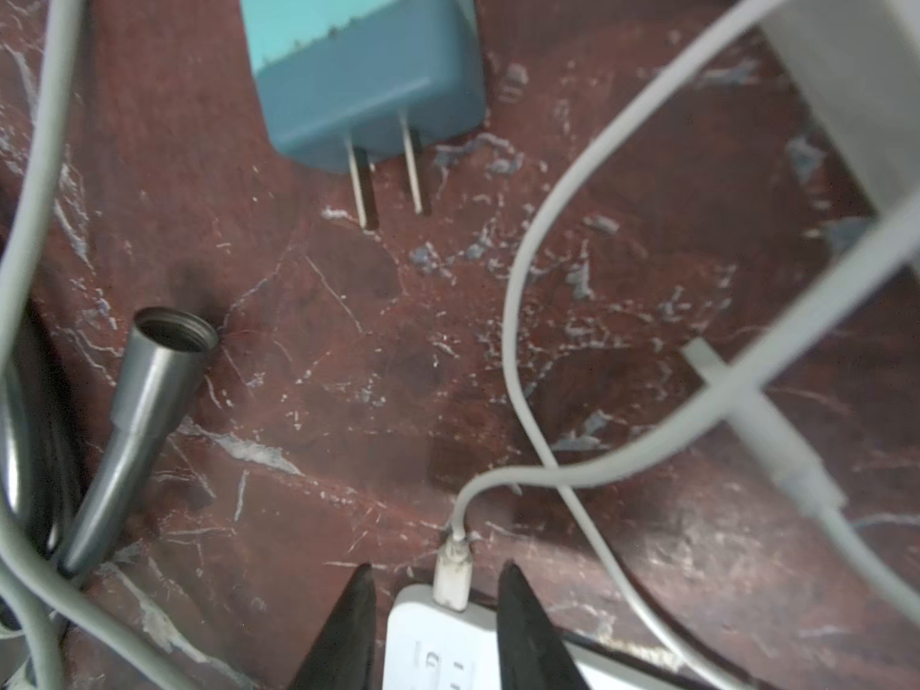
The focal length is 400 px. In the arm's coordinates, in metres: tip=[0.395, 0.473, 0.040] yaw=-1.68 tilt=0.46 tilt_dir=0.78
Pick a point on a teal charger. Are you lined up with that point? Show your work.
Teal charger: at (367, 82)
Spot straight below the gripper: (461, 535)
Offset right in the image ≈ -0.010 m
Offset up in the image ≈ 0.099 m
Image right, in the arm's axes = (cos(yaw), sin(yaw)) = (cos(-1.68), sin(-1.68)) = (-0.109, -0.994)
Image up, in the arm's axes = (-sin(yaw), cos(yaw)) = (0.994, -0.109)
Move = offset right * image right + offset up * image up = -0.010 * (-0.109, -0.994) + 0.099 * (0.994, -0.109) = (0.099, -0.001) m
Target = tip + move = (0.395, 0.473) + (0.099, -0.001) = (0.494, 0.472) m
Length of the move = sqrt(0.099^2 + (-0.001)^2) = 0.099 m
Lined up (within 0.02 m)? 0.099 >= 0.02, so no
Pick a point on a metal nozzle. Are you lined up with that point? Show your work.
Metal nozzle: at (142, 424)
Spot straight below the gripper: (461, 535)
Offset right in the image ≈ -0.094 m
Offset up in the image ≈ 0.025 m
Image right, in the arm's axes = (cos(yaw), sin(yaw)) = (cos(-1.68), sin(-1.68)) = (-0.109, -0.994)
Image up, in the arm's axes = (-sin(yaw), cos(yaw)) = (0.994, -0.109)
Move = offset right * image right + offset up * image up = -0.094 * (-0.109, -0.994) + 0.025 * (0.994, -0.109) = (0.035, 0.091) m
Target = tip + move = (0.395, 0.473) + (0.035, 0.091) = (0.430, 0.564) m
Length of the move = sqrt(0.035^2 + 0.091^2) = 0.097 m
Lined up (within 0.02 m)? 0.097 >= 0.02, so no
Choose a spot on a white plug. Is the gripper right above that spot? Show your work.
White plug: at (451, 576)
Spot straight below the gripper: (461, 535)
Offset right in the image ≈ -0.002 m
Offset up in the image ≈ -0.010 m
Image right, in the arm's axes = (cos(yaw), sin(yaw)) = (cos(-1.68), sin(-1.68)) = (-0.109, -0.994)
Image up, in the arm's axes = (-sin(yaw), cos(yaw)) = (0.994, -0.109)
Move = offset right * image right + offset up * image up = -0.002 * (-0.109, -0.994) + (-0.010) * (0.994, -0.109) = (-0.010, 0.003) m
Target = tip + move = (0.395, 0.473) + (-0.010, 0.003) = (0.385, 0.476) m
Length of the move = sqrt((-0.010)^2 + 0.003^2) = 0.010 m
Lined up (within 0.02 m)? 0.010 < 0.02, so yes
